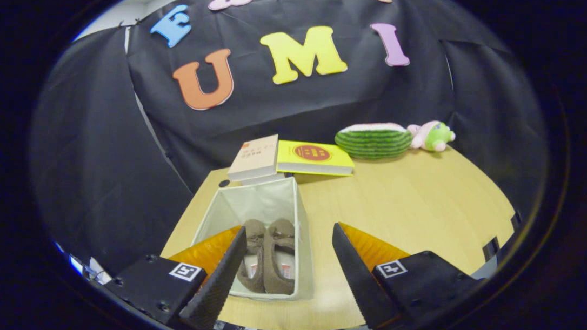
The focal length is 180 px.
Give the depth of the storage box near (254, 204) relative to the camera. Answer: approximately 403mm
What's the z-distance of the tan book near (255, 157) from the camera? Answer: approximately 607mm
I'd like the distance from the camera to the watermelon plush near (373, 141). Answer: approximately 571mm
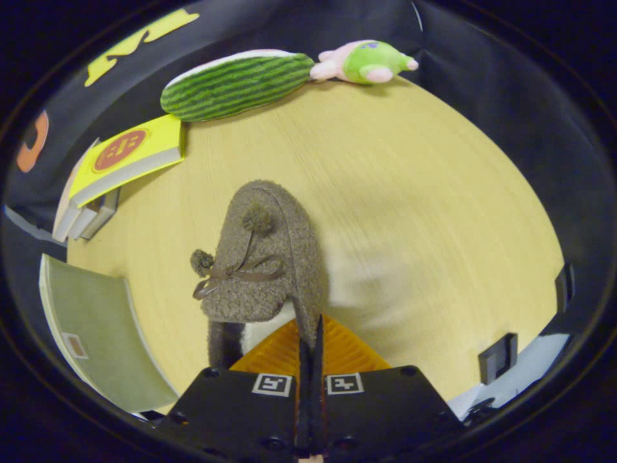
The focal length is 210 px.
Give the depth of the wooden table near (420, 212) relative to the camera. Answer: approximately 203mm
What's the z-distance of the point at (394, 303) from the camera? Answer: approximately 178mm
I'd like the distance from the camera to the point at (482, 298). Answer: approximately 157mm
